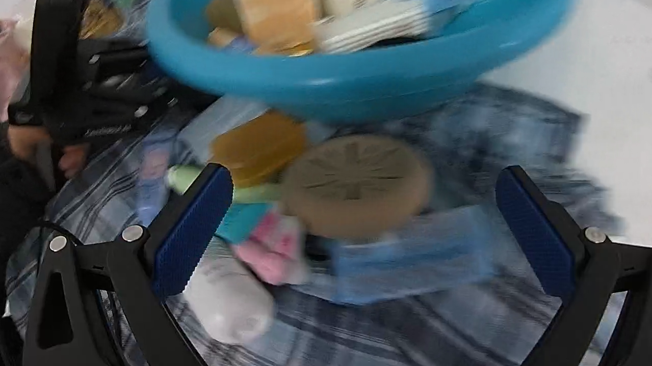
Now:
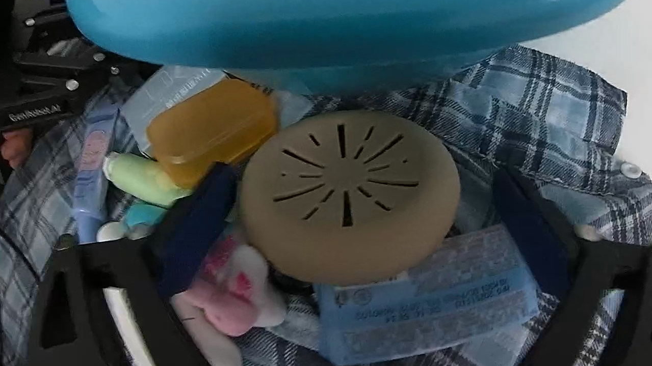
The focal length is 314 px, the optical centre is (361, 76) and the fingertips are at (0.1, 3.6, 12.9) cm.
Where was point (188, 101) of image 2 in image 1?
[241, 126]
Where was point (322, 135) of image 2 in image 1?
[340, 149]
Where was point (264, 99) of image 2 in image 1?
[298, 125]
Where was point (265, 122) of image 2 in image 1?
[300, 141]
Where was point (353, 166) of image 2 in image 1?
[360, 168]
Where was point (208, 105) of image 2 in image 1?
[257, 129]
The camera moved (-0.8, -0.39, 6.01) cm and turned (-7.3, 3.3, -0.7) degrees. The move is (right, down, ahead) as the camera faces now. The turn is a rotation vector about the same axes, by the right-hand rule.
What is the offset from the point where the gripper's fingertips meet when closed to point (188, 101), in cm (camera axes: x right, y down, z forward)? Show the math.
Same point in image 1: (241, 126)
Lens distortion: too large to triangulate
Depth by eye ≈ 14.0 cm
Right of the camera ≈ -8.7 cm
Down from the camera ≈ 1.2 cm
From the fingertips = (right, down, depth) − fingertips = (-8.7, 1.2, 14.0) − (0.1, 3.6, 12.9) = (-8.8, -2.4, 1.1) cm
Would the fingertips close on that exact spot? no
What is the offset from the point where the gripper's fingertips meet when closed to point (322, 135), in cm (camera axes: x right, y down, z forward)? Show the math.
Same point in image 1: (340, 149)
Lens distortion: small
Without the rotation = (340, 149) rotated by (7.3, -3.3, 0.7) degrees = (322, 108)
Parallax in y = 108 − 135 = -27 px
Pixels from centre = 108 − 76 = 32 px
Depth = (focal length × move down − pixels from centre × move ahead) / parallax = (314 × (-0.39) − 32 × 6.01) / (-27) = (-122.46 − 192.32) / (-27) = -314.78 / (-27) = 11.7 cm
Right of the camera = (x − centre x) × depth / focal length = (322 − 361) × 11.7 / 314 = -1.5 cm
Down from the camera = (y − centre y) × depth / focal length = (135 − 76) × 11.7 / 314 = 2.2 cm
From the fingertips = (right, down, depth) − fingertips = (-1.5, 2.2, 11.7) − (0.1, 3.6, 12.9) = (-1.6, -1.4, -1.2) cm
Would the fingertips close on that exact spot? maybe
